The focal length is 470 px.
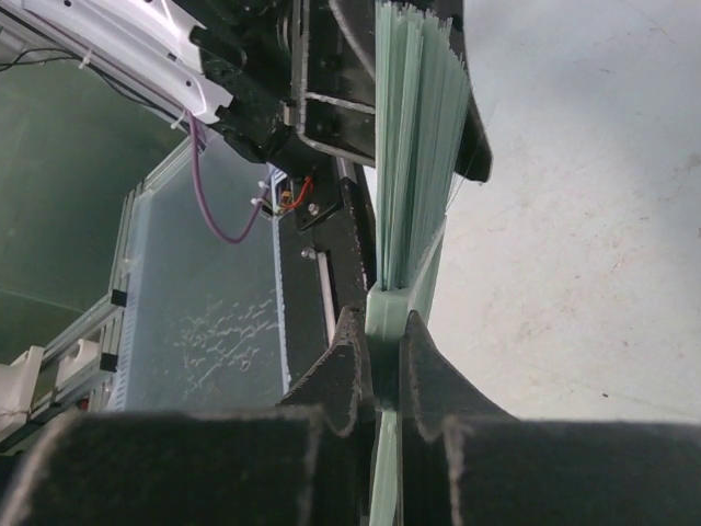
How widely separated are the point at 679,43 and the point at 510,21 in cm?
18.4

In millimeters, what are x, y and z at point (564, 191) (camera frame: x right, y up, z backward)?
(177, 59, -374)

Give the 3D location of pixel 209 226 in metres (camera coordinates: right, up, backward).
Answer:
(-0.212, 0.056, -0.742)

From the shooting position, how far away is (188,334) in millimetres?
681

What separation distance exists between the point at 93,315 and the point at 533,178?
82.1 cm

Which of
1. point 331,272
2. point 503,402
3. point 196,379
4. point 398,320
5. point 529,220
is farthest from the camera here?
point 196,379

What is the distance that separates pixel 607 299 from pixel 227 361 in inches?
17.37

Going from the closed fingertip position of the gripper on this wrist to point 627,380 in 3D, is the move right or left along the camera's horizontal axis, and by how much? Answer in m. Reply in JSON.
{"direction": "right", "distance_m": 0.170}

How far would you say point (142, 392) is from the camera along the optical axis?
2.317 feet

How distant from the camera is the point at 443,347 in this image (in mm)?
398

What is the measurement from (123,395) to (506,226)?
0.634 metres

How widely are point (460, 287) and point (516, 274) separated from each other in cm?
5.2

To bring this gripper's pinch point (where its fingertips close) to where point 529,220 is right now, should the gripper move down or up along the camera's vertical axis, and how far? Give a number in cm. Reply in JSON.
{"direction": "up", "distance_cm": 5.3}

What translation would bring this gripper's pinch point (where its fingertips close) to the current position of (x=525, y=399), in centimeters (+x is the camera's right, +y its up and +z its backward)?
(11.6, -8.3, -18.6)

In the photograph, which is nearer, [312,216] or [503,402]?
[503,402]

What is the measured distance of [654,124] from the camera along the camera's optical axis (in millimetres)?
342

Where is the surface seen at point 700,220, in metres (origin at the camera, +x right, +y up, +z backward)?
(0.237, 0.029, -0.297)

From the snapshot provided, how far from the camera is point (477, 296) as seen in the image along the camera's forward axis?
39.4 centimetres

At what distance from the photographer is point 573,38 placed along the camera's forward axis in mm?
424

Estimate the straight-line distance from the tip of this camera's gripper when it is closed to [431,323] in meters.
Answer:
0.276

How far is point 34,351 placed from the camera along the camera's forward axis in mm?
1014

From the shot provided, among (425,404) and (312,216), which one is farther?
(312,216)

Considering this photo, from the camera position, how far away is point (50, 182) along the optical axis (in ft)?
5.039

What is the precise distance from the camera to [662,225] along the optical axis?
31.3 cm

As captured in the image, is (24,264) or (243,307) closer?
(243,307)

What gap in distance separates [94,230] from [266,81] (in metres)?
1.520

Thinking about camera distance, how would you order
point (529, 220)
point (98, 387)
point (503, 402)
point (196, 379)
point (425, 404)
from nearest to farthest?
point (425, 404), point (503, 402), point (529, 220), point (196, 379), point (98, 387)
